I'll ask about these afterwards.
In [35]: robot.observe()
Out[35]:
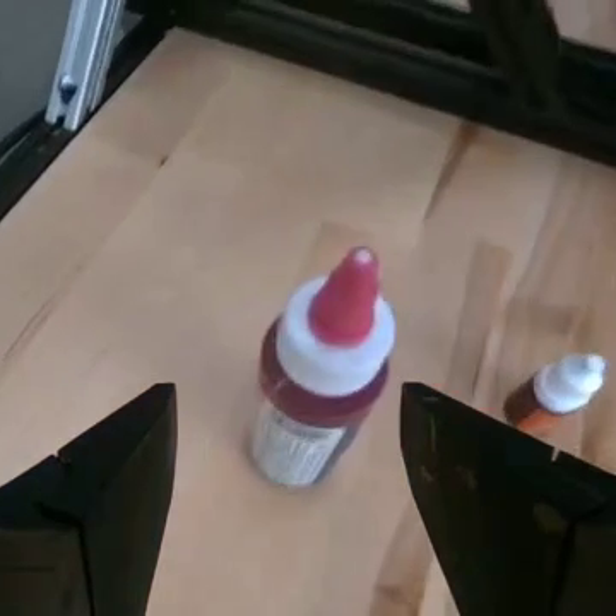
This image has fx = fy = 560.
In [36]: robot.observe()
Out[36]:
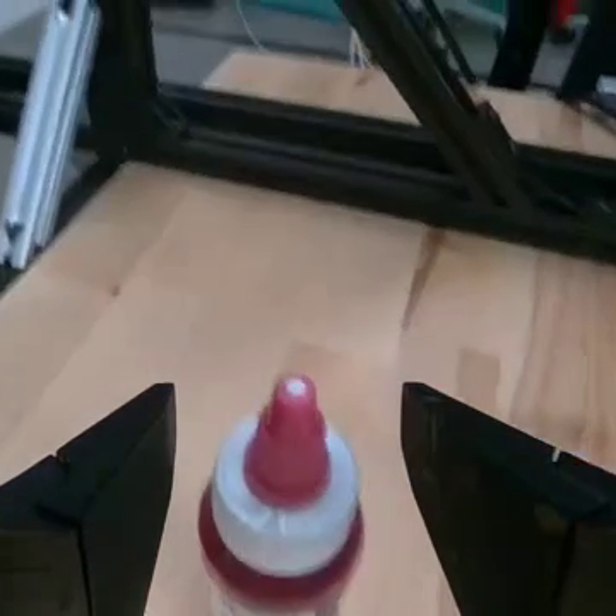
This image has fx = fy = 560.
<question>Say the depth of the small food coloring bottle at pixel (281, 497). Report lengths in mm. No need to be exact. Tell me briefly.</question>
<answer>Depth: 95 millimetres.</answer>
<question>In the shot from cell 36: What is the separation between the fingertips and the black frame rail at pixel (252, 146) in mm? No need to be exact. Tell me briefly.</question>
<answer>About 264 millimetres straight-line.</answer>
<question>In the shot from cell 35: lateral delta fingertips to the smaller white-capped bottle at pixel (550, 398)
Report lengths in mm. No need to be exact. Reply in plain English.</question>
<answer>Roughly 100 millimetres right for the smaller white-capped bottle at pixel (550, 398).</answer>
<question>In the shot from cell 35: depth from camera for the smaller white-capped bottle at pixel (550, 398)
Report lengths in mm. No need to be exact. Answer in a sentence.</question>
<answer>The camera is 198 millimetres from the smaller white-capped bottle at pixel (550, 398).</answer>
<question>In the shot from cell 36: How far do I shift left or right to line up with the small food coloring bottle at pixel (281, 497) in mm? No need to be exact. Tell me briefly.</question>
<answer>4 millimetres left or so.</answer>
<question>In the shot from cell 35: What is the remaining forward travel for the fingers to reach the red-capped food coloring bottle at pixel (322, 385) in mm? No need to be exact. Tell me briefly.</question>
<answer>About 24 millimetres.</answer>
